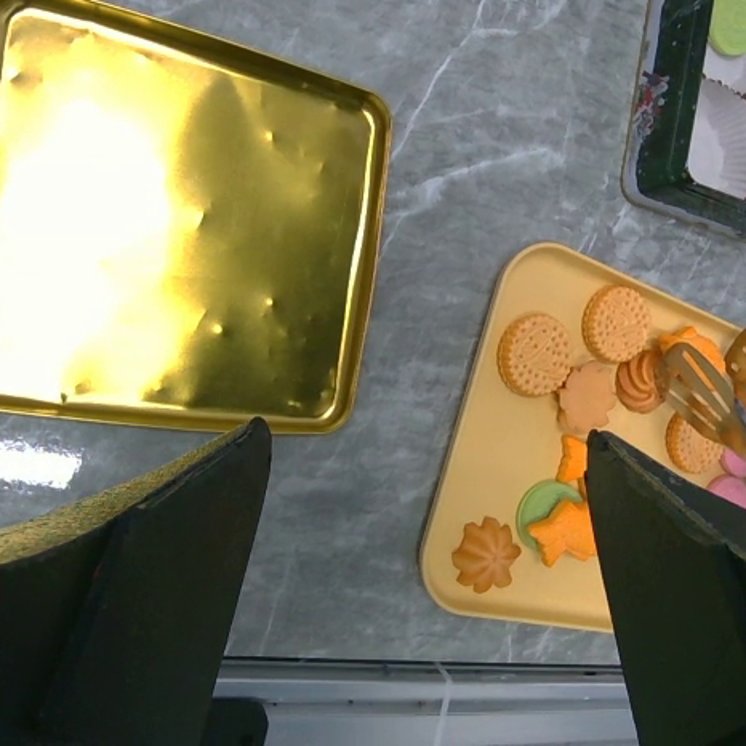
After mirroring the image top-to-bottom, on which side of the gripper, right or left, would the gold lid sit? Left.
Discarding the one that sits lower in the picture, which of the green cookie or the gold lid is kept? The green cookie.
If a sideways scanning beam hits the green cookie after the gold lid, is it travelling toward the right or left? Right.
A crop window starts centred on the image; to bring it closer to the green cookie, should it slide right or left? Right.
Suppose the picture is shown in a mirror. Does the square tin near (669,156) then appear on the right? No.
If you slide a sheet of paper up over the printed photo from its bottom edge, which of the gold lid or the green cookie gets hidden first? The gold lid.
